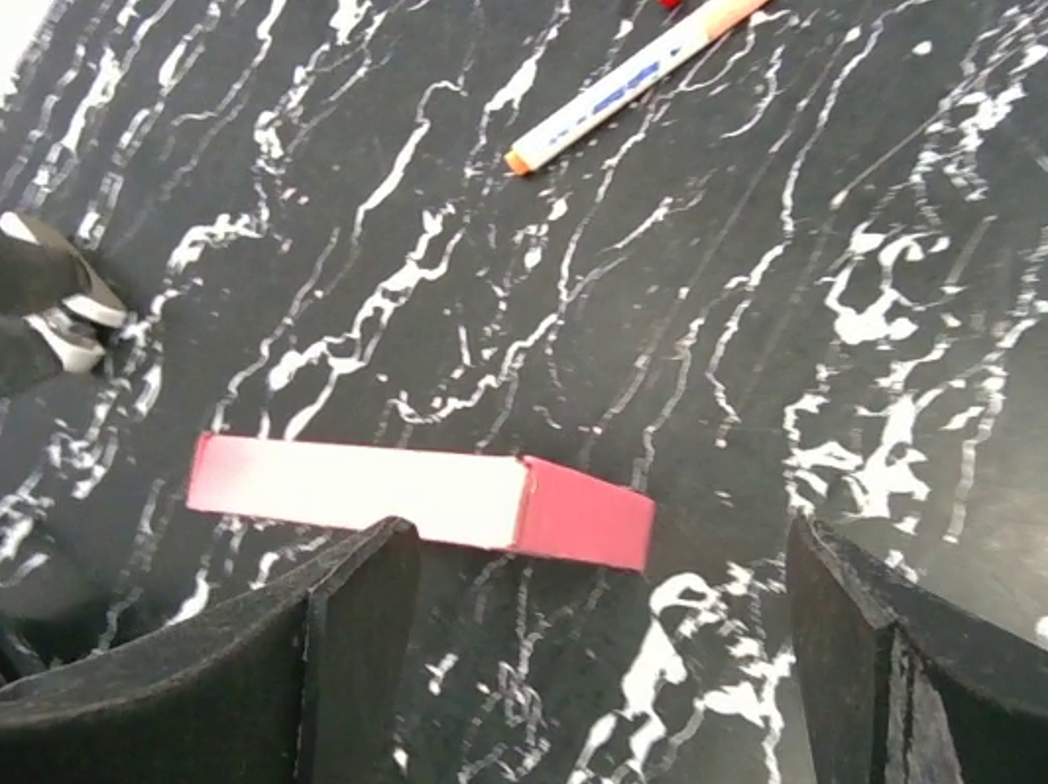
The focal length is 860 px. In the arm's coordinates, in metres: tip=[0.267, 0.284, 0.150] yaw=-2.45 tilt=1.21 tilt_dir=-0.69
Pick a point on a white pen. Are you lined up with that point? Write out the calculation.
White pen: at (736, 2)
Going straight down, the gripper lands at: (800, 604)
Gap right in the picture ≈ -0.007 m
Gap up in the picture ≈ 0.224 m
Picture right, in the arm's axes = (cos(yaw), sin(yaw)) = (cos(-2.45), sin(-2.45)) = (-0.770, -0.638)
Picture up, in the arm's axes = (-sin(yaw), cos(yaw)) = (0.638, -0.770)
Move = gap right × picture right + gap up × picture up = -0.007 × (-0.770, -0.638) + 0.224 × (0.638, -0.770) = (0.148, -0.168) m
Goal = tip + move = (0.267, 0.284) + (0.148, -0.168) = (0.415, 0.116) m
Distance to move = √(0.148² + (-0.168)²) = 0.224 m
Lined up (within 0.02 m)? 0.224 ≥ 0.02, so no
